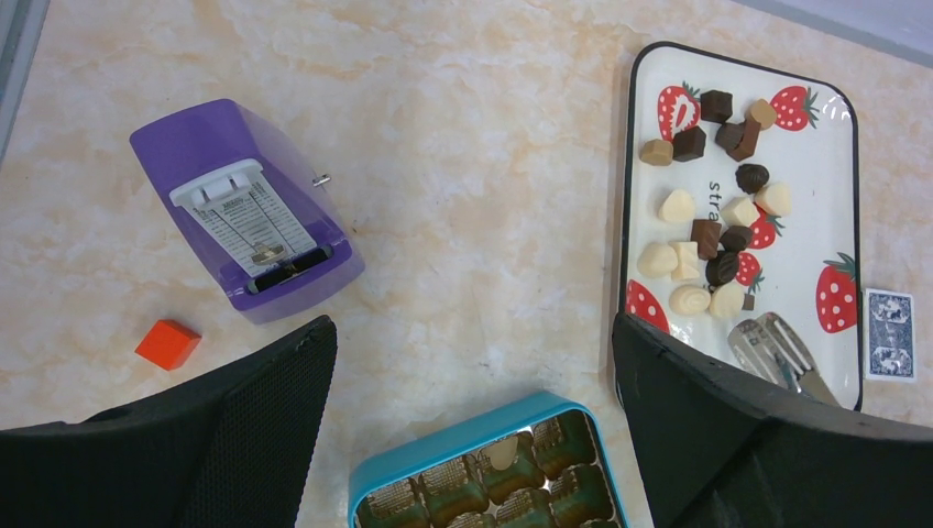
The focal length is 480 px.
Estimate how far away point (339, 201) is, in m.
0.37
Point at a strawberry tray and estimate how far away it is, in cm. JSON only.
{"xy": [810, 220], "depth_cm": 47.8}
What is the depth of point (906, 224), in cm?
51.2
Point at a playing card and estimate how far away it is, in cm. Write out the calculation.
Position in the image: (890, 333)
Edge pixels: (888, 290), (890, 379)
Apparent size = √((890 − 888)² + (379 − 290)²) = 89 px
True size ≈ 8.8 cm
Depth = focal length × true size / apparent size = 480 × 8.8 / 89 = 47.5 cm
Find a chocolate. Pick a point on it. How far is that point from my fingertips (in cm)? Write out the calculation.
Where the fingertips would meet: pixel (474, 325), depth ≈ 14.9 cm
Chocolate: pixel (705, 238), depth ≈ 43.0 cm
Forward = object depth − fingertip depth = 43.0 − 14.9 = 28.1 cm
Right of the fingertips ≈ 21.0 cm
Down from the fingertips ≈ -4.3 cm
Straight-line distance = √(forward² + right² + down²) = √(28.1² + 21.0² + (-4.3)²) = 35.3 cm
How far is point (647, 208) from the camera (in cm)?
43.2
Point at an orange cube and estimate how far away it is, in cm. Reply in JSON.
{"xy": [167, 343], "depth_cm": 31.2}
